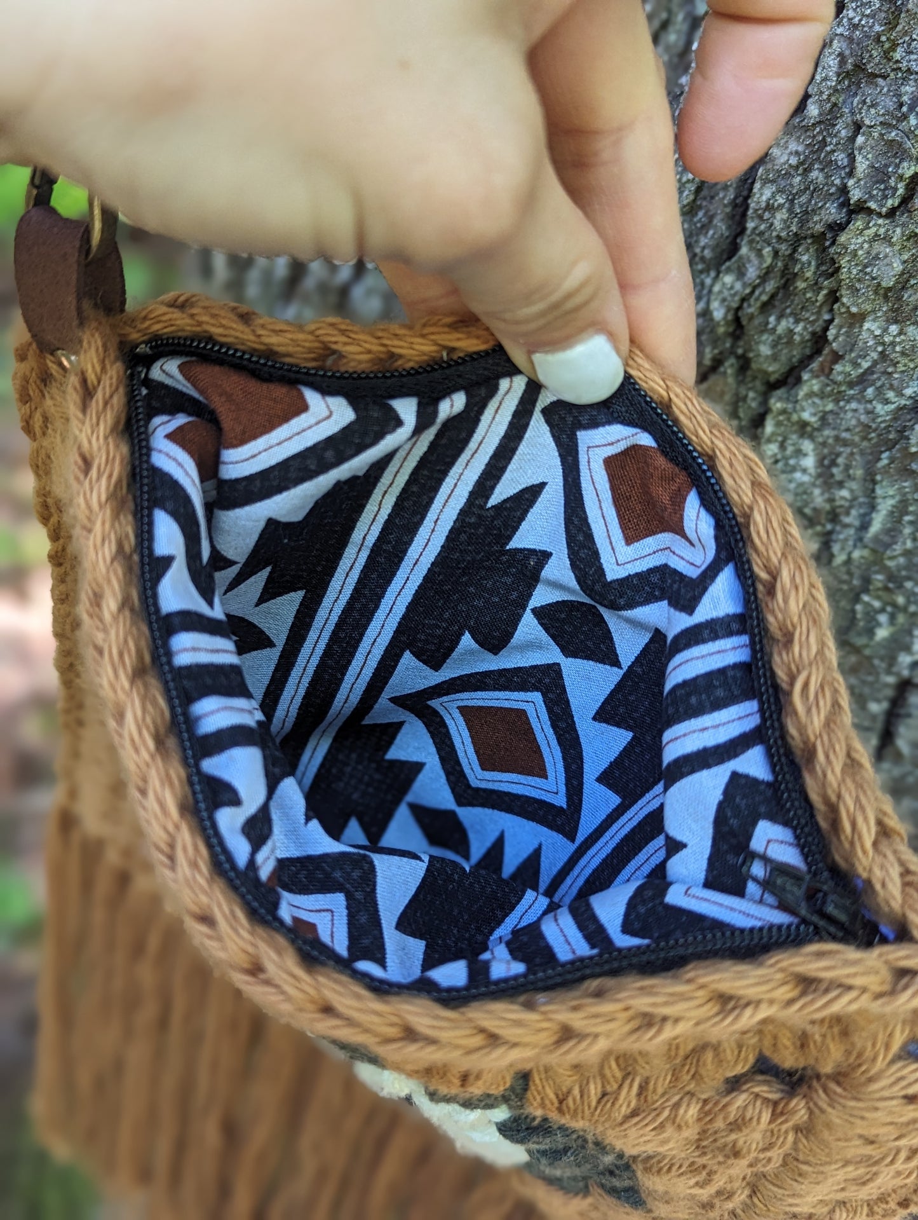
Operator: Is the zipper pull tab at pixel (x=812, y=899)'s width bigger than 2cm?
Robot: No.
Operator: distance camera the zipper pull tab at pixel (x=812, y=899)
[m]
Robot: Roughly 0.255m from the viewpoint.
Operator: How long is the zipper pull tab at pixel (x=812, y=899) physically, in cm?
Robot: Somewhere around 2.8cm.
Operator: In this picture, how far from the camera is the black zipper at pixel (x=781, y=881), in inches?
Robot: Around 10.0in.
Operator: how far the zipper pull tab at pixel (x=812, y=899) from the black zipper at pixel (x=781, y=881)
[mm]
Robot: Roughly 7mm in a straight line.
